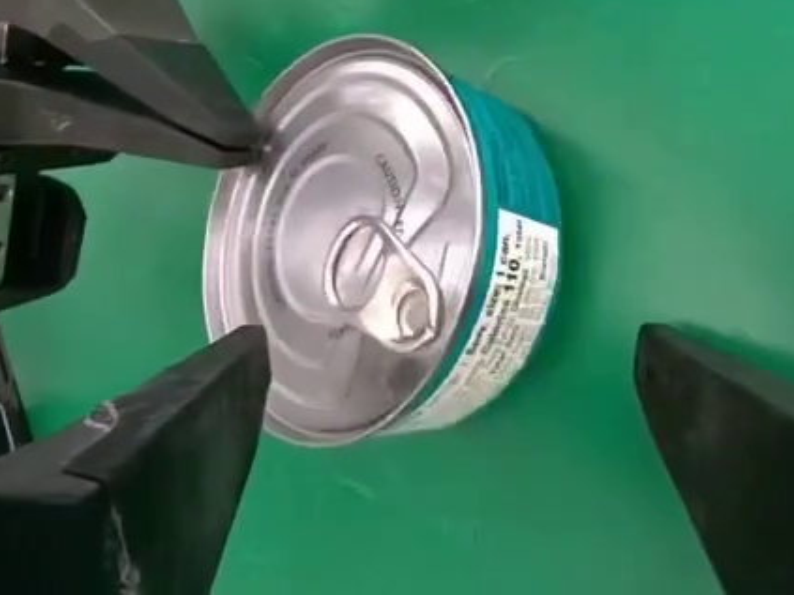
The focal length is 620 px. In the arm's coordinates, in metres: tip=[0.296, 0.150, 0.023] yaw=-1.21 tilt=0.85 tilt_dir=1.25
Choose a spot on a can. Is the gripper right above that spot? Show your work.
Can: at (383, 250)
Where the gripper would land: (475, 359)
Error right in the picture ≈ -0.018 m
Error up in the picture ≈ 0.021 m
Picture right, in the arm's axes = (cos(yaw), sin(yaw)) = (cos(-1.21), sin(-1.21)) = (0.353, -0.936)
Picture up, in the arm's axes = (-sin(yaw), cos(yaw)) = (0.936, 0.353)
Move = error right * picture right + error up * picture up = -0.018 * (0.353, -0.936) + 0.021 * (0.936, 0.353) = (0.013, 0.024) m
Target = tip + move = (0.296, 0.150) + (0.013, 0.024) = (0.309, 0.174) m
Distance to move = sqrt(0.013^2 + 0.024^2) = 0.027 m
Lined up (within 0.02 m)? 0.027 >= 0.02, so no
